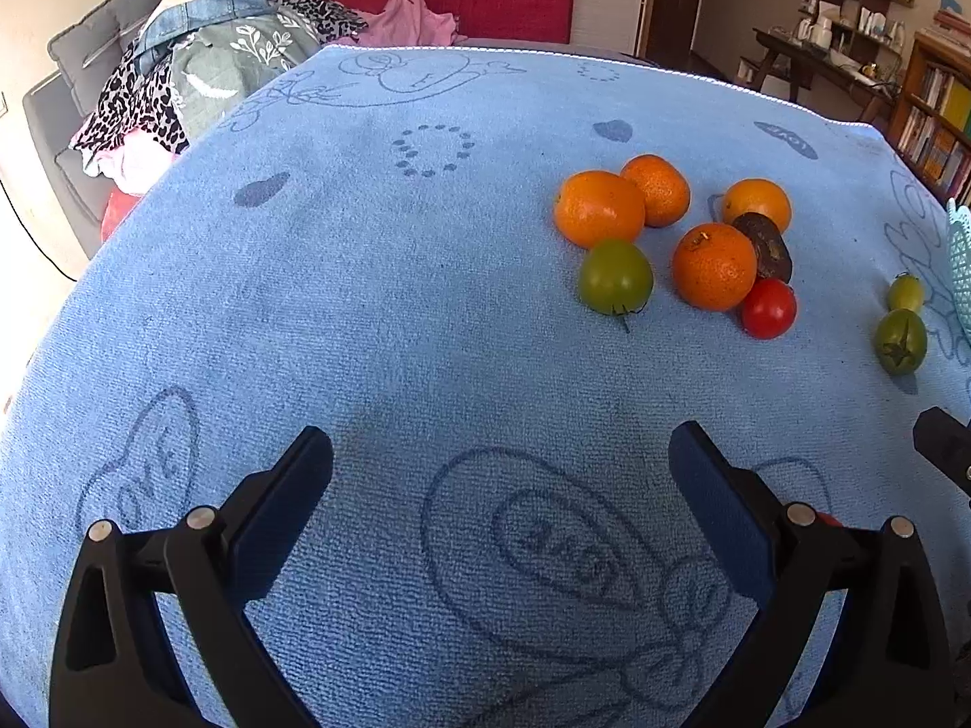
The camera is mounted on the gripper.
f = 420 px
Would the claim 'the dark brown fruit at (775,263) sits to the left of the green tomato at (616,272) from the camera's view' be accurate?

No.

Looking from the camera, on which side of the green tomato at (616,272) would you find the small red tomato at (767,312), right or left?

Right.

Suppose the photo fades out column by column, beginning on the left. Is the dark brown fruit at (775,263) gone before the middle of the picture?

No.

